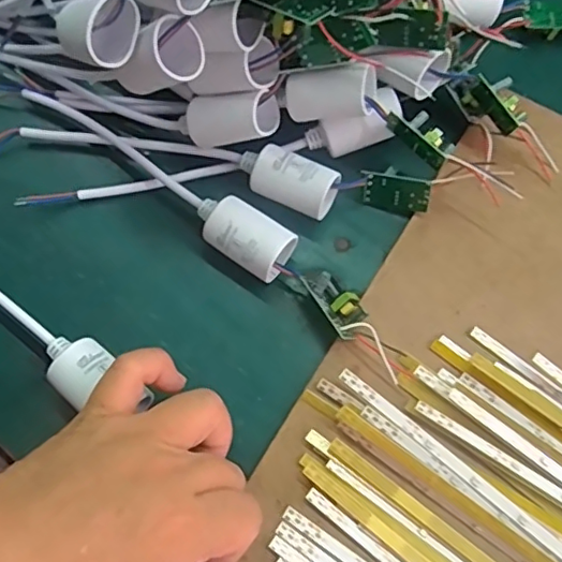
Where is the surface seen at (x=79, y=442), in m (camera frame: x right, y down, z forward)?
(-0.080, 0.064, 0.239)

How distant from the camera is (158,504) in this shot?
0.718ft

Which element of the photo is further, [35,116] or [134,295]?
[35,116]

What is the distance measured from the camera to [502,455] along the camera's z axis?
0.278 metres

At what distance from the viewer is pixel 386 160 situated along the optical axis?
1.086 feet

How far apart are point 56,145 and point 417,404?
0.821 feet

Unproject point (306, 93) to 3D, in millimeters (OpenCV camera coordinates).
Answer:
(13, -98, 314)

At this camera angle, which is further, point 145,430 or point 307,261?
point 307,261

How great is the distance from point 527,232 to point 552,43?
13.7 centimetres

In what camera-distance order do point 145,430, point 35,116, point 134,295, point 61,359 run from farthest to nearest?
point 35,116 → point 134,295 → point 61,359 → point 145,430

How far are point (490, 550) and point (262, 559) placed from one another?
10.2 cm

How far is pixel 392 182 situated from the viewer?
32.3 centimetres

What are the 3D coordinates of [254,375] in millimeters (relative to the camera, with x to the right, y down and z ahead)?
(-13, 48, 302)

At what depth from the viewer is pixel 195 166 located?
0.340 meters

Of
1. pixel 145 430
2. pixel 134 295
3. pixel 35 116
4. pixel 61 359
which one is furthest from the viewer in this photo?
pixel 35 116

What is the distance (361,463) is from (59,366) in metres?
0.146

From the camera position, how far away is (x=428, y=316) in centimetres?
30.8

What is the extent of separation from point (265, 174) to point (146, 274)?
8.3 cm

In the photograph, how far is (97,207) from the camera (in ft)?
1.102

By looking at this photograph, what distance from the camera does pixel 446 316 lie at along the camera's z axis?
0.309 metres

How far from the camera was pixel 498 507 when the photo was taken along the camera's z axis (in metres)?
0.268

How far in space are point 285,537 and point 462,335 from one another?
0.430 feet

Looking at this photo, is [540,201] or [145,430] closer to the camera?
[145,430]
